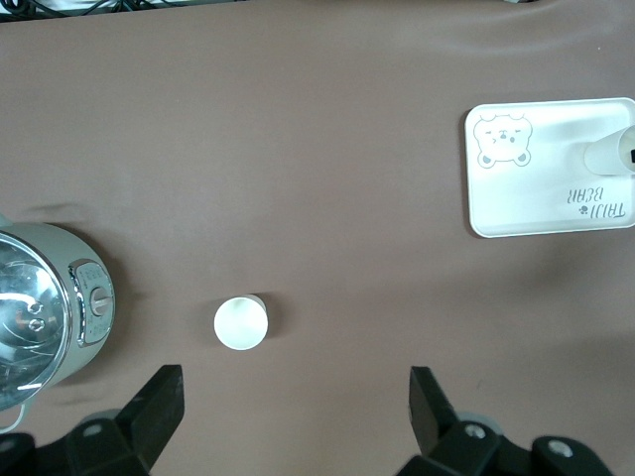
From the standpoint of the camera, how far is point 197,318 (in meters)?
0.633

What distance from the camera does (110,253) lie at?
620 mm

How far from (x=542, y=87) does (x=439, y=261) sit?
1.126 ft

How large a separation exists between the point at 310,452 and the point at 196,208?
0.453m

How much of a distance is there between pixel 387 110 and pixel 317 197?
0.185 meters

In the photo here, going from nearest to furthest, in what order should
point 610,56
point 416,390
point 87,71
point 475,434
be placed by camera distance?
point 475,434 < point 416,390 < point 87,71 < point 610,56

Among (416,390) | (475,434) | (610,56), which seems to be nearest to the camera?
(475,434)

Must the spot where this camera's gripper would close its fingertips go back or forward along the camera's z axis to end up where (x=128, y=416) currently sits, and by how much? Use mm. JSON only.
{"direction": "back", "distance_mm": 48}

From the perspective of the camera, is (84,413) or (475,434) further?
(84,413)

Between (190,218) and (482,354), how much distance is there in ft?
1.786

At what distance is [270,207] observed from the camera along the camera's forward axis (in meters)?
0.631

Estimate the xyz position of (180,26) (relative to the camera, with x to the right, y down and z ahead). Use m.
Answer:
(-0.225, -0.346, 0.611)

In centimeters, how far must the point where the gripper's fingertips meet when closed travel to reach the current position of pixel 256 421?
54.6

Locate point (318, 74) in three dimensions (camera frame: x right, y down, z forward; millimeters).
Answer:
(-3, -274, 626)

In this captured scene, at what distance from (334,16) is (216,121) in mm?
258

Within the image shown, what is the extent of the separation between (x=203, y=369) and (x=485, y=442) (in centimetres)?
60.7

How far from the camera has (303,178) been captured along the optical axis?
2.074 ft

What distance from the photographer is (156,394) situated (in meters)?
0.128

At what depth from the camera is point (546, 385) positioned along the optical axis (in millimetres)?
670

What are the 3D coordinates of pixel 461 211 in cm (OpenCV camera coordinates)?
(23.9, -5.2, 64.9)

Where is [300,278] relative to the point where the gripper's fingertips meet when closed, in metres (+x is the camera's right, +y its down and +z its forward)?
(-0.024, -0.003, 0.475)

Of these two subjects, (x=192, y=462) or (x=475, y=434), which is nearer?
(x=475, y=434)

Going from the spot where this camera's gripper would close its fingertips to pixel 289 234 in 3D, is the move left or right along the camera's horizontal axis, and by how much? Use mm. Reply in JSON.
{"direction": "left", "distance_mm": 41}

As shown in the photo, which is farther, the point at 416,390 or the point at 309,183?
the point at 309,183

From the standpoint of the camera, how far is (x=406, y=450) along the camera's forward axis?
661mm

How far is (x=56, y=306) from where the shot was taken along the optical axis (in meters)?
0.526

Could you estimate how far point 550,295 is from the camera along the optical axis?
66.3 centimetres
